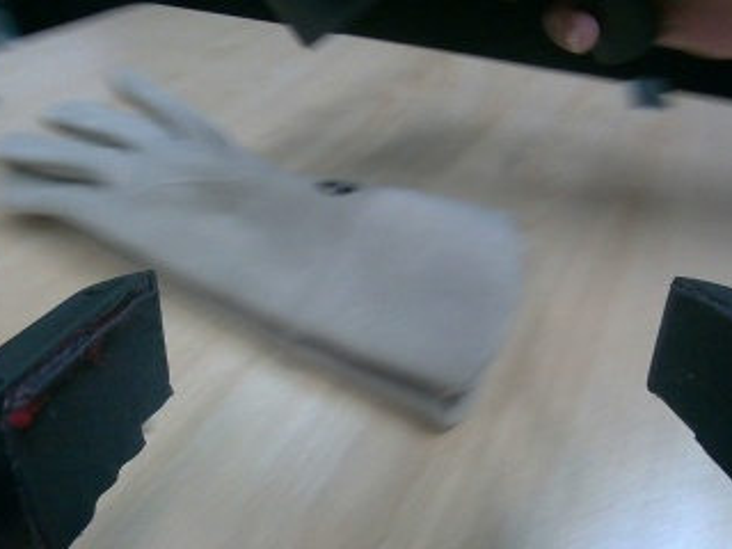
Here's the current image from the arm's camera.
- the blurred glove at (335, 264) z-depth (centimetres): 21
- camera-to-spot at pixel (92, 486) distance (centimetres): 7
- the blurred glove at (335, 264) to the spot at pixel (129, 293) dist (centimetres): 14
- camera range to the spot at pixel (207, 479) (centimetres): 15
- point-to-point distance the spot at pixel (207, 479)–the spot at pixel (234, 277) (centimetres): 8
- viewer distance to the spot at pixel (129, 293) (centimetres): 8
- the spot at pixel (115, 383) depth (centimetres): 7
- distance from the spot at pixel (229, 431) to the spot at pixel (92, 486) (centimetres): 9
